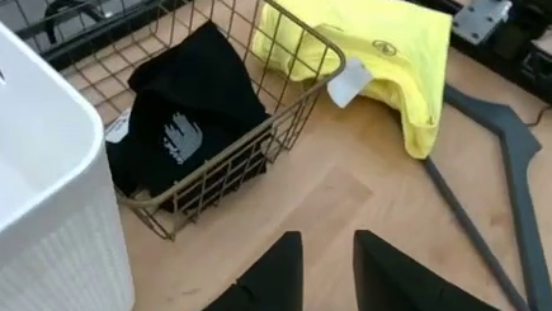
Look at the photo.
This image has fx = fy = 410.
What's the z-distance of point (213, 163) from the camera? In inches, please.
11.1 inches
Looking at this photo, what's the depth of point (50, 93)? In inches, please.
7.3 inches
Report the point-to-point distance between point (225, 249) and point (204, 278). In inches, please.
1.2 inches
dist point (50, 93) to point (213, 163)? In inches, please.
4.6 inches
